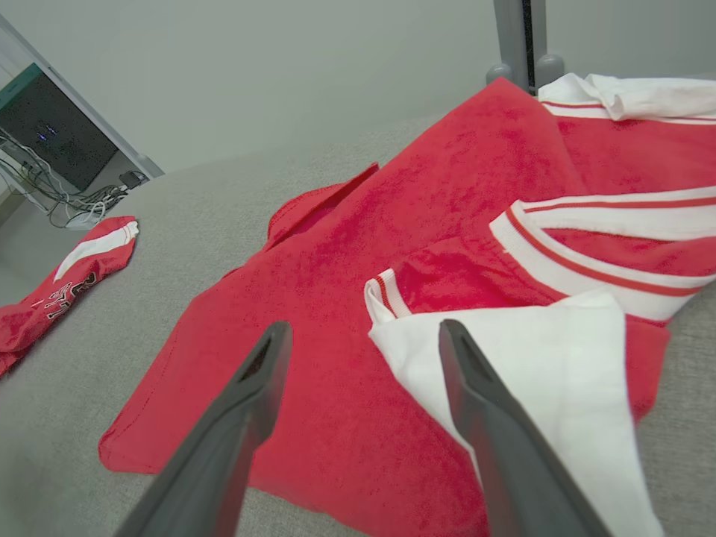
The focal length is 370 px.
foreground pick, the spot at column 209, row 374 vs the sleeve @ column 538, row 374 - the sleeve @ column 538, row 374
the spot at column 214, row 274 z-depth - 30.3 cm
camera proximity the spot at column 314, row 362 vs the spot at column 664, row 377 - the spot at column 664, row 377
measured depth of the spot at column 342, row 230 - 22.1 cm
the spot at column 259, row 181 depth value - 39.0 cm
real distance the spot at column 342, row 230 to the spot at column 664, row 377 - 16.7 cm
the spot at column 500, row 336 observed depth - 13.4 cm
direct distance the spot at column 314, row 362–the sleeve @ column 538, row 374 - 11.8 cm
